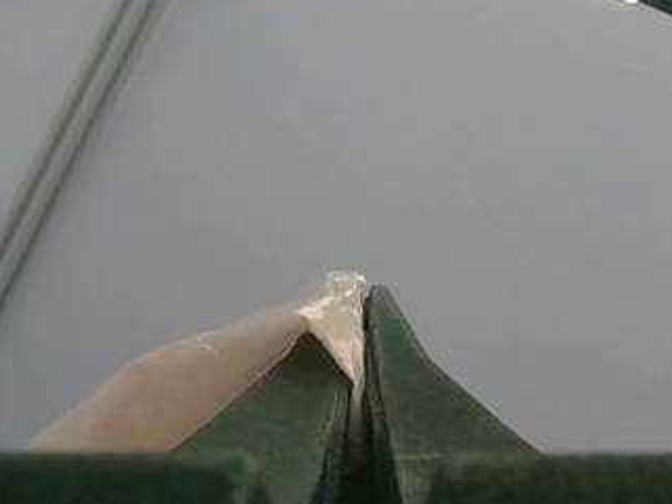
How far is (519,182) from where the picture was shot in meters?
0.716

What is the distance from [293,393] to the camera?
0.327ft

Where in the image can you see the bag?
(184, 367)

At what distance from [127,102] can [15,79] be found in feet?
0.342

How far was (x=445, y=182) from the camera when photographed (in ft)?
2.413

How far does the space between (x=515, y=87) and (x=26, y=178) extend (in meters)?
0.448

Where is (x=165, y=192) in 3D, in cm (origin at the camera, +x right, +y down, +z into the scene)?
(-15.3, -5.4, 82.0)

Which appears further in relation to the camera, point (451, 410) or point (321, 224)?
point (321, 224)

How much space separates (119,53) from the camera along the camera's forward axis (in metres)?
0.816

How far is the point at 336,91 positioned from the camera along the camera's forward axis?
76.9 centimetres

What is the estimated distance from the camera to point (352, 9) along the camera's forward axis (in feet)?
2.509

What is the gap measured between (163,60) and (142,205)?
0.133 m

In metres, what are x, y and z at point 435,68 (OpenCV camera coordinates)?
(0.082, -0.152, 0.741)

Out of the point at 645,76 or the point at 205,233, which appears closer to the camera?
the point at 645,76

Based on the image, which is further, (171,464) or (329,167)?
(329,167)

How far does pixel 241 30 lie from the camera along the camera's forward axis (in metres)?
0.797

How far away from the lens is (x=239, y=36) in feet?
2.617

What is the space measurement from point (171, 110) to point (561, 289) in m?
0.376
